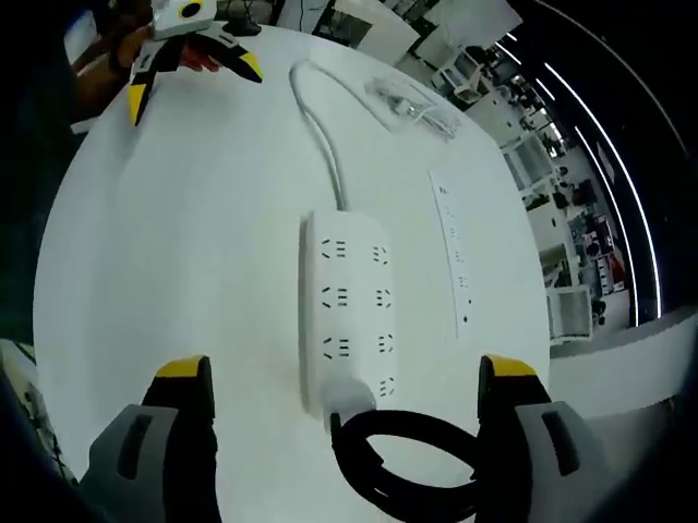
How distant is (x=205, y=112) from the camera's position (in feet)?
0.705

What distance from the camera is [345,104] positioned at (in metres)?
0.336

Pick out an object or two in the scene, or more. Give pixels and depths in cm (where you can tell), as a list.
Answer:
- white charger (350,394)
- round white table (175,252): 17.3 cm
- white power strip (349,294): 20.4 cm

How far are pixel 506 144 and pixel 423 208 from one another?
230.4 cm

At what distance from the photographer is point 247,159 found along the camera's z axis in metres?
0.229

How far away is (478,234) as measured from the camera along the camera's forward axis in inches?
16.30

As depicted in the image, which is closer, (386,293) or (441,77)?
(386,293)

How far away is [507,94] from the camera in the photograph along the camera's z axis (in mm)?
2498

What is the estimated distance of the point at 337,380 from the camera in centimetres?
17.7

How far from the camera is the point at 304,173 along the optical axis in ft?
0.853

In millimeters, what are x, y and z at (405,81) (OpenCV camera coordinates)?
(137, -429, 414)

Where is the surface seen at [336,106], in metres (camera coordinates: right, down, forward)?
(-0.019, -0.260, 0.324)

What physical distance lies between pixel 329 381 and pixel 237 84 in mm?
412

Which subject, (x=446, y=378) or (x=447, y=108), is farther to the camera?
(x=447, y=108)

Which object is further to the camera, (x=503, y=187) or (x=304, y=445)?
(x=503, y=187)

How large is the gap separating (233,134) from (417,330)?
0.338 m

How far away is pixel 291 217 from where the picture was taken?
238 millimetres

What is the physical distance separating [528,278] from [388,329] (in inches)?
22.48
